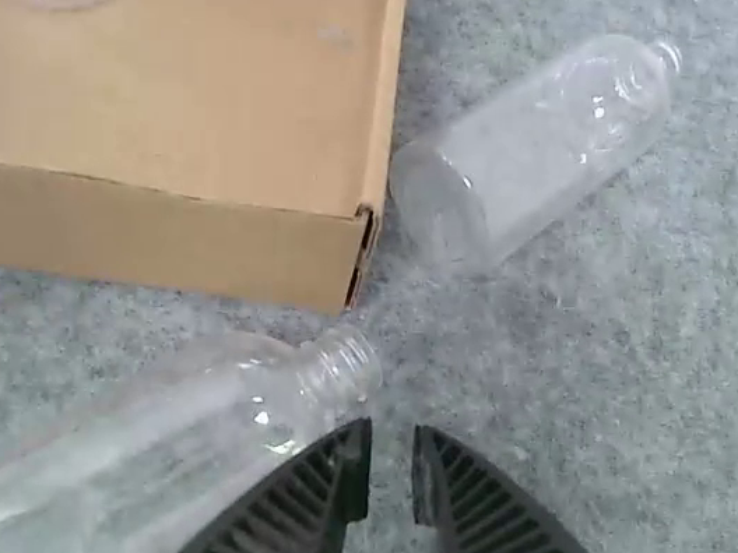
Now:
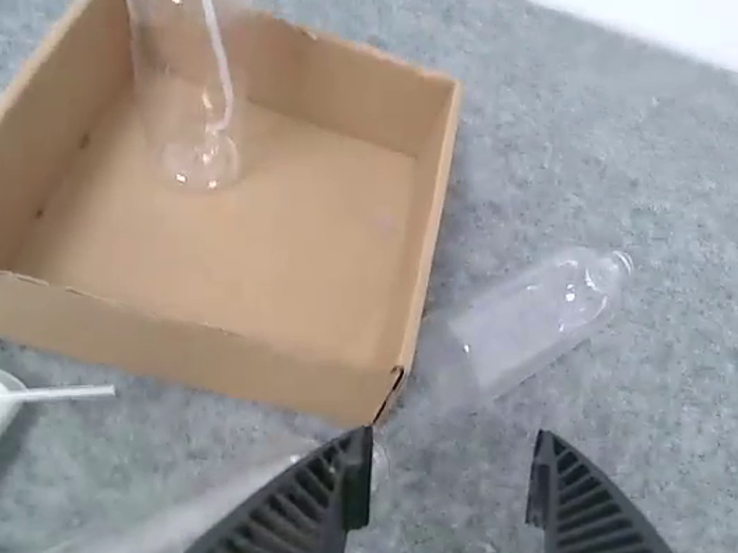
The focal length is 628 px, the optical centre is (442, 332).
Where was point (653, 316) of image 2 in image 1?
[706, 134]
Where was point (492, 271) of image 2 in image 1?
[490, 90]
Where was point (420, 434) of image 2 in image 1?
[413, 315]
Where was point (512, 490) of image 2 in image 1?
[544, 376]
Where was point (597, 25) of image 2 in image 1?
out of view
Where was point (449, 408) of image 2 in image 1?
[449, 276]
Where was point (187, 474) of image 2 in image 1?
[92, 397]
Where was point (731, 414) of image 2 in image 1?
out of view
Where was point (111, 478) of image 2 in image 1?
out of view
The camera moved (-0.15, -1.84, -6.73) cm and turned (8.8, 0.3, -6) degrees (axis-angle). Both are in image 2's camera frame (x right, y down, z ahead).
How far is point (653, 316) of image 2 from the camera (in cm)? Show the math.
Same point in image 1: (706, 134)
Lens distortion: small
Without the rotation = (706, 134) rotated by (-8.8, -0.3, 6) degrees = (707, 263)
Disparity in x = 707 - 653 = 54 px
Pixels from centre = 707 - 442 = 265 px
Depth = (focal length × move right - pixels from centre × move ahead) / disparity = (628 × (-0.15) - 265 × (-6.73)) / 54 = (-94.2 - (-1783.45)) / 54 = 1689.25 / 54 = 31.3 cm
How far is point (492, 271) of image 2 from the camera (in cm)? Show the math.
Same point in image 1: (490, 90)
Lens distortion: small
Without the rotation = (490, 90) rotated by (-8.8, -0.3, 6) degrees = (504, 201)
Disparity in y = 201 - 271 = -70 px
Pixels from centre = 201 - 332 = -131 px
Depth = (focal length × move down - pixels from centre × move ahead) / disparity = (628 × (-1.84) - (-131) × (-6.73)) / (-70) = (-1155.52 - 881.63) / (-70) = -2037.15 / (-70) = 29.1 cm
